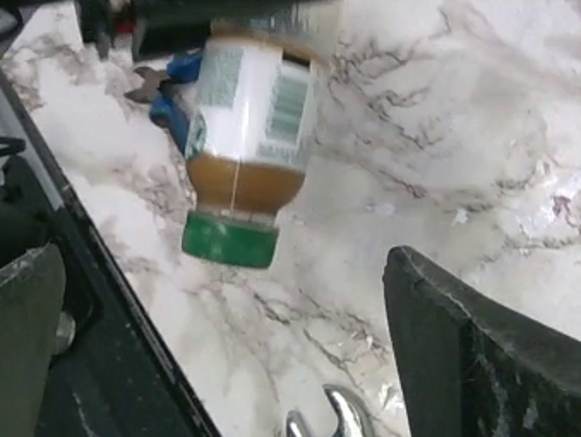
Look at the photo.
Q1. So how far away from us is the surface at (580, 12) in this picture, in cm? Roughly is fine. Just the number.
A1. 33

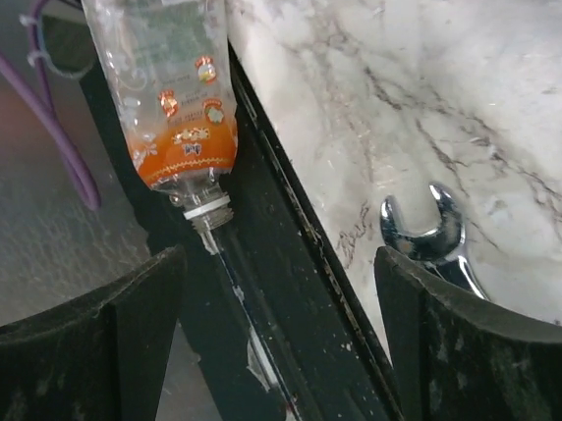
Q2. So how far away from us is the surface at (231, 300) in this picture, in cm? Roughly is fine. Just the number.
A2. 27

